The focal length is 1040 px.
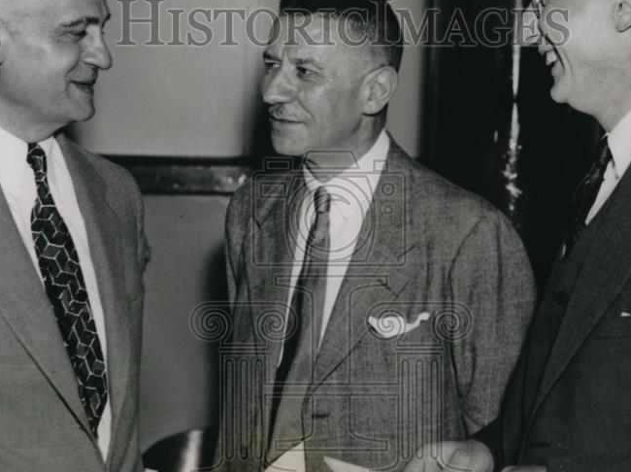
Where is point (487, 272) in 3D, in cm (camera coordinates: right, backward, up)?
(30, -181, -6)

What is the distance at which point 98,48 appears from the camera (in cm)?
184

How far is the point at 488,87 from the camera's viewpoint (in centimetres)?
184

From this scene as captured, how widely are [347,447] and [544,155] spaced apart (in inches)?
24.4

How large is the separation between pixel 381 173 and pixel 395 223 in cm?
9

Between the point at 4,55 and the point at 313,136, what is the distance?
55 centimetres

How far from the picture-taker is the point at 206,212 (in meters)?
1.87

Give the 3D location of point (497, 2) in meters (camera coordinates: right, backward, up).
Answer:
(0.32, -1.82, 0.41)

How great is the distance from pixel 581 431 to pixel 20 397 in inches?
37.8

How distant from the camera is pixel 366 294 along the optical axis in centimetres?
182

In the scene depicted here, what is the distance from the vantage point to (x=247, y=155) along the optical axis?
186 cm

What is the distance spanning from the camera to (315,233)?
1.84 m

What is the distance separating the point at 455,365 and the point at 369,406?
168 mm

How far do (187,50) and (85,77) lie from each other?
186mm

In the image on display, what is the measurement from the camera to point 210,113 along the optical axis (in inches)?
73.5

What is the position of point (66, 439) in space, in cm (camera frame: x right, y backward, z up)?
(-43, -181, -35)

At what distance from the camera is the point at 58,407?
1812 millimetres

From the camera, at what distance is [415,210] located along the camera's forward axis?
1821 mm
